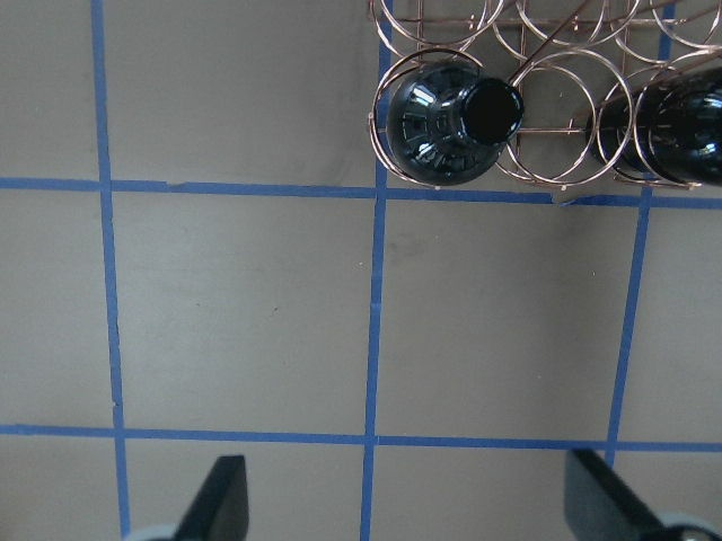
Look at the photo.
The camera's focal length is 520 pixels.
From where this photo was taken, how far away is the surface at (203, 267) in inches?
18.8 inches
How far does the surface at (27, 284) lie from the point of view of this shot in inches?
18.9 inches
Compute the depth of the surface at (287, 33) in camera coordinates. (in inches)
17.2 inches
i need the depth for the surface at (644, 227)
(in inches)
18.5 inches
